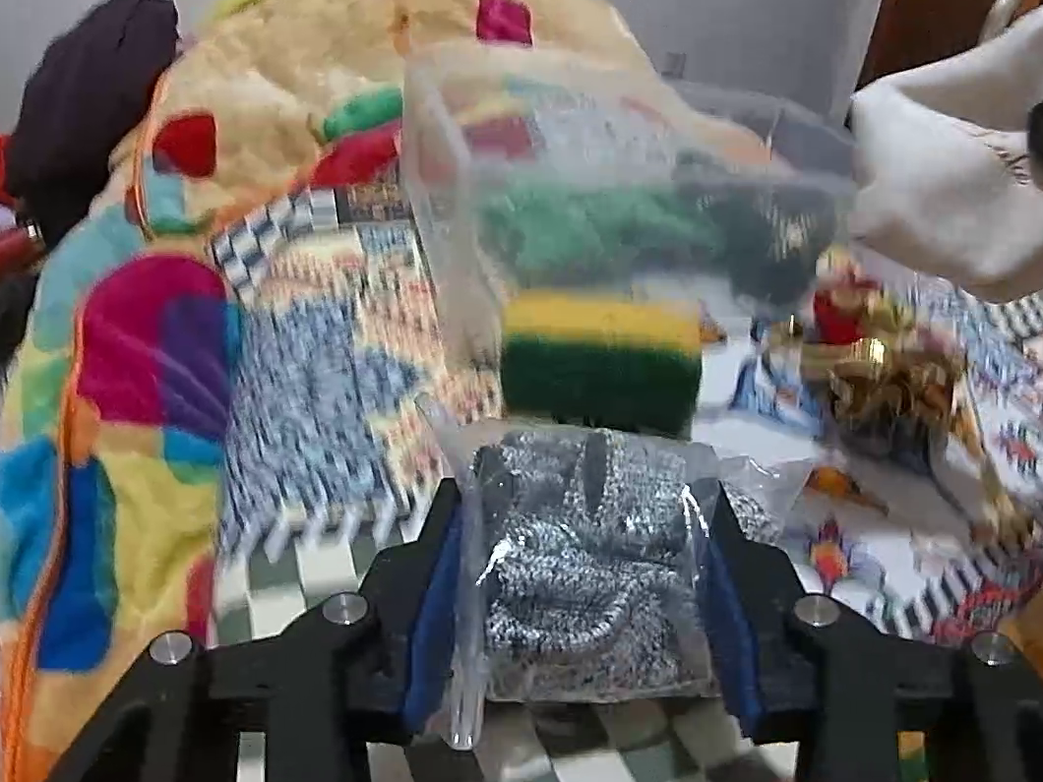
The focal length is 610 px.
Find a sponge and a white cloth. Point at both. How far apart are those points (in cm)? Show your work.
Sponge: pixel (590, 362), depth ≈ 18.7 cm
White cloth: pixel (951, 198), depth ≈ 11.2 cm
Offset in the image plane ≈ 8.7 cm
Depth offset = 18.7 - 11.2 = 7.5 cm
Total distance = √(offset in the image plane² + depth offset²) = √(8.7² + 7.5²) = 11.5 cm
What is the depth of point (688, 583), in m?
0.107
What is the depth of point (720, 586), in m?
0.092
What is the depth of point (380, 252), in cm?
27.2
